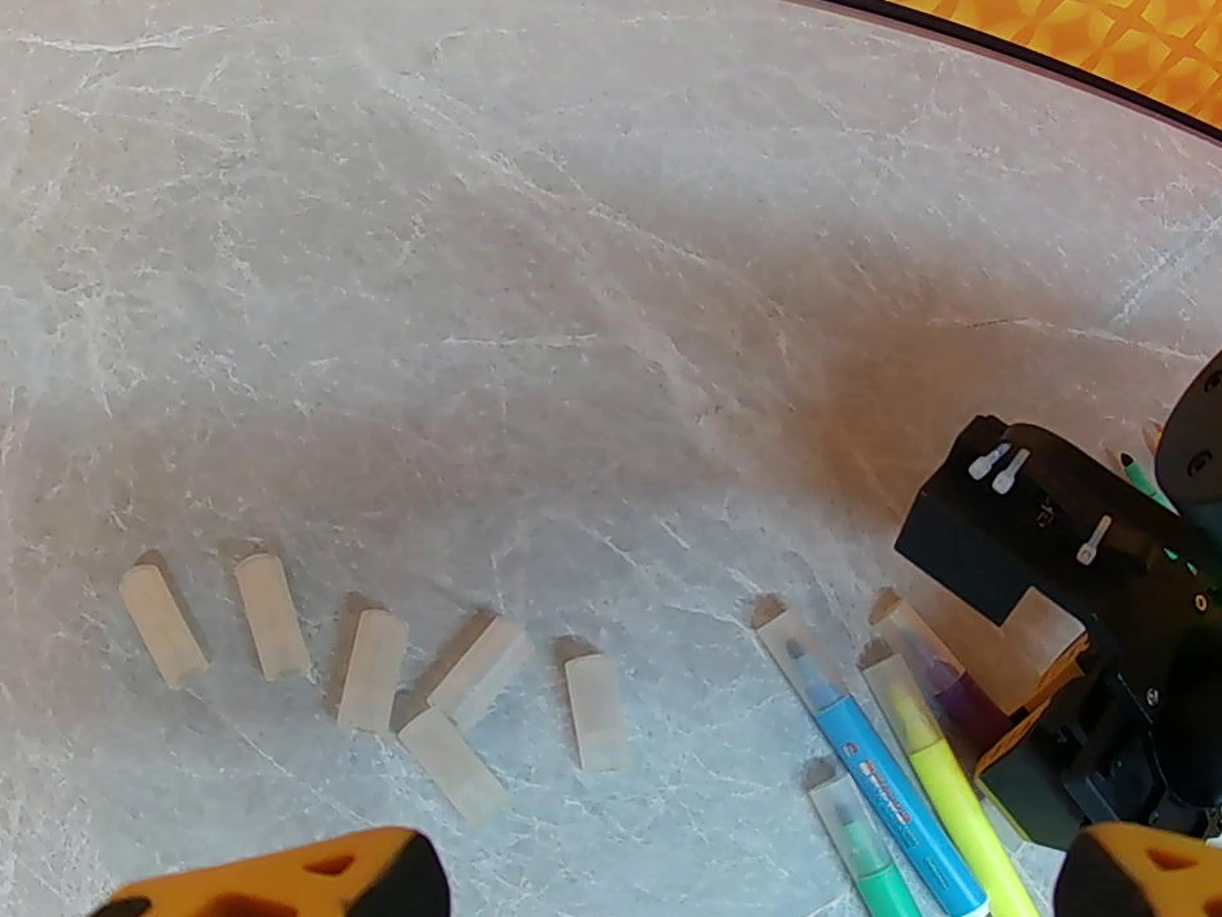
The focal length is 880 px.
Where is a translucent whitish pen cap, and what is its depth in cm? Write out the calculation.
Location: (790, 640)
Edge pixels: (775, 619), (832, 703)
Apparent size = √((832 - 775)² + (703 - 619)²) = 102 px
Physical size ≈ 3.5 cm
Depth = focal length × physical size / apparent size = 880 × 3.5 / 102 = 30.2 cm
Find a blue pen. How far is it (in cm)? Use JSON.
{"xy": [882, 778], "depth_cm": 27.5}
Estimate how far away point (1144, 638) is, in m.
0.22
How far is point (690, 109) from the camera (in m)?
0.40
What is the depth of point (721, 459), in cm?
32.1
